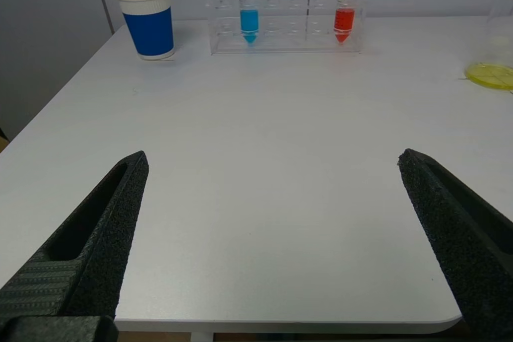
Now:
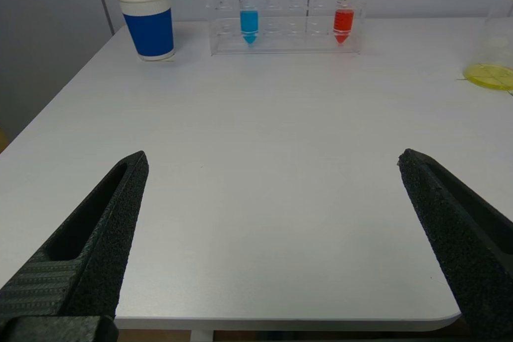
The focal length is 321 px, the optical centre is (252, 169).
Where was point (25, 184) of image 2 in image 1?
[24, 184]
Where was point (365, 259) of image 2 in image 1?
[366, 261]
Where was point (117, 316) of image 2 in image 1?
[118, 317]
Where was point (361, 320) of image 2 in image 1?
[362, 322]
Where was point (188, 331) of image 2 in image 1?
[188, 333]
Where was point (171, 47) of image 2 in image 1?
[171, 47]
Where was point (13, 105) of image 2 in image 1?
[13, 105]
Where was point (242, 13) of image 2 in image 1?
[242, 12]
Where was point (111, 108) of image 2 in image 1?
[111, 108]
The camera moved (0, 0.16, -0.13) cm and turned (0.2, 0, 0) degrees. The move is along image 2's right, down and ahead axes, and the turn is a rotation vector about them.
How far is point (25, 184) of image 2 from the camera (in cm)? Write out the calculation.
Match in image 1: (24, 184)
Lens distortion: small
Without the rotation = (24, 184) rotated by (-0.2, 0, 0) degrees = (24, 185)
Shift in x = 24 − 25 = -1 px, too small to triangulate
Depth by eye ≈ 31.8 cm
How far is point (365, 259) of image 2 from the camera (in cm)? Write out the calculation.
Match in image 1: (366, 261)
Lens distortion: small
Without the rotation = (366, 261) rotated by (-0.2, 0, 0) degrees = (366, 262)
Shift in y = 262 − 259 = 3 px, too small to triangulate
Depth by eye ≈ 24.4 cm
